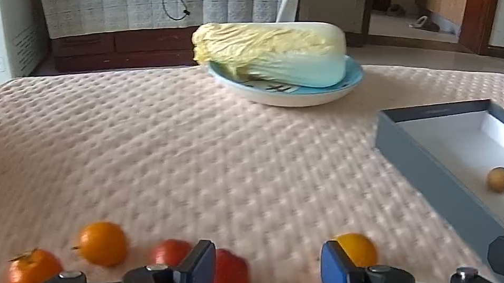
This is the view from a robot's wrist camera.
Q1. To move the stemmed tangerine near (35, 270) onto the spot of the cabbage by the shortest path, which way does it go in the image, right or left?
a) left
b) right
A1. b)

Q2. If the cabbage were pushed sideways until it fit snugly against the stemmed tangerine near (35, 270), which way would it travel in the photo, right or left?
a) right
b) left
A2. b)

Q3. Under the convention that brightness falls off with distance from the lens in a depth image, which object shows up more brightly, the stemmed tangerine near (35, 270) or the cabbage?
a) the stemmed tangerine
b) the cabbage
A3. a)

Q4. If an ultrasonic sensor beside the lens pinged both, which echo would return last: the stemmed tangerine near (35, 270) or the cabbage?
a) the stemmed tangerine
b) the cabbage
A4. b)

